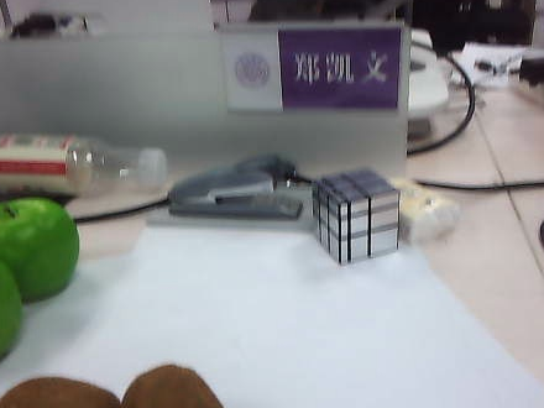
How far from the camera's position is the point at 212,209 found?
0.566m

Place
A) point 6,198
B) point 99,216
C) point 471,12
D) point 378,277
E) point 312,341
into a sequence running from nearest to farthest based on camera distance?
1. point 312,341
2. point 378,277
3. point 99,216
4. point 6,198
5. point 471,12

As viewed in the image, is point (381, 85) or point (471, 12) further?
point (471, 12)

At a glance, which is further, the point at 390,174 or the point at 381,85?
the point at 390,174

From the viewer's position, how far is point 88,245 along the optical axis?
545 millimetres

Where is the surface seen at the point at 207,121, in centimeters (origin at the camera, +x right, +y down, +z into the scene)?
(-7.2, -9.1, 62.5)

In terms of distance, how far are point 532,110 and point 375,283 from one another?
1.600 ft

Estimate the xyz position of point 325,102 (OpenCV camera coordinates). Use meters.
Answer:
(0.056, -0.106, 0.583)

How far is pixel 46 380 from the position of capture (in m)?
0.314

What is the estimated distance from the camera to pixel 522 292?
16.84 inches

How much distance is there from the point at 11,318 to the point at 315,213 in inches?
10.15

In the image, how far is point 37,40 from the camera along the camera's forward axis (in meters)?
0.620

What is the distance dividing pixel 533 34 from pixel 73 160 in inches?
141.76

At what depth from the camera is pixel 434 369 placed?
14.31 inches

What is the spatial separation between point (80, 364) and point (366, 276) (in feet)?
0.746

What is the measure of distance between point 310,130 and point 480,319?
28.1 cm

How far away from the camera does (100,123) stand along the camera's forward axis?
65.2 centimetres

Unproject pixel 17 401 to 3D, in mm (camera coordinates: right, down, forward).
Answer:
(-131, 102, 295)

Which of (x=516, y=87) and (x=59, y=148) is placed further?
(x=516, y=87)

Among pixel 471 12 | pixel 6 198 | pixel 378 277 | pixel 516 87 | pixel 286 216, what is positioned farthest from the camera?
pixel 471 12

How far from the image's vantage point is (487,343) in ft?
1.250

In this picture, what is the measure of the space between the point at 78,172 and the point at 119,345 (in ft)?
0.886

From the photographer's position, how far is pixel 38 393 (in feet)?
0.984
